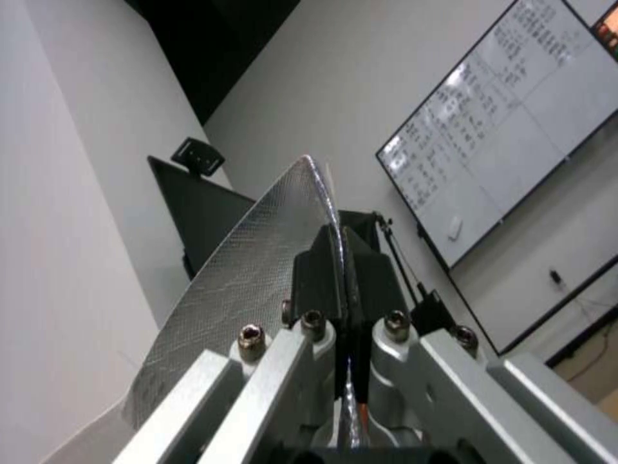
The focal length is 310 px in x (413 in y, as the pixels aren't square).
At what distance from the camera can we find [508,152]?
2254 millimetres

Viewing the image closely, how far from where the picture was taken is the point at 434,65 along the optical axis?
2.62 metres

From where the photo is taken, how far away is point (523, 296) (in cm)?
250.0

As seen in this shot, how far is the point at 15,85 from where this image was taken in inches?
45.28

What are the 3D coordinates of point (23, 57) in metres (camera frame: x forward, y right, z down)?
(1.148, -1.055, -0.491)

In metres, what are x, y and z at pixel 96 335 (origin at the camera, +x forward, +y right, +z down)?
(0.976, -0.667, 0.233)

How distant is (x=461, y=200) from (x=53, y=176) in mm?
2379

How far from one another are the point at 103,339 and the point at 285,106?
2422 millimetres

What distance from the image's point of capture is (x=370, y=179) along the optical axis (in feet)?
9.07

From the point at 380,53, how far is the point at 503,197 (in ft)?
4.46

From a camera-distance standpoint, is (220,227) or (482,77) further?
(482,77)

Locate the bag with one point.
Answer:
(258, 278)

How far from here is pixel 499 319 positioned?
2.55 meters

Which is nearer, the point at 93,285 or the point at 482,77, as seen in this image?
the point at 93,285

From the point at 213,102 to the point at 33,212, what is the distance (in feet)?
8.22

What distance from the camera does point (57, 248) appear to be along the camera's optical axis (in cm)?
104.4

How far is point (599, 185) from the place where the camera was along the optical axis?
2.38m

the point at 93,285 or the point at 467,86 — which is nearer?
the point at 93,285
